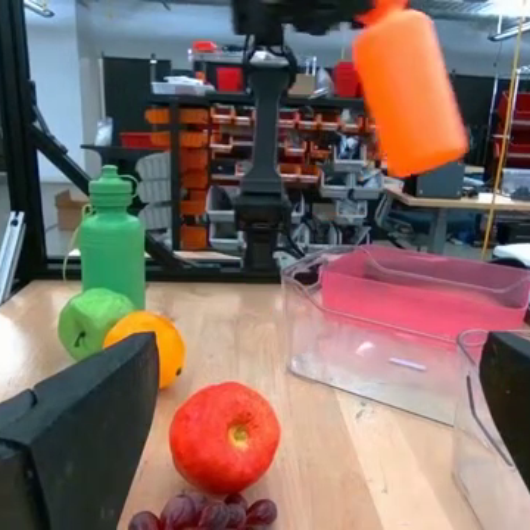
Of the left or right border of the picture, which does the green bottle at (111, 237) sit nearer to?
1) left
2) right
1) left
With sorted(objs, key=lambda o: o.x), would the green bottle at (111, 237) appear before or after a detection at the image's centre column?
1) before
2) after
1) before
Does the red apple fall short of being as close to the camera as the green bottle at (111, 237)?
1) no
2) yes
1) no
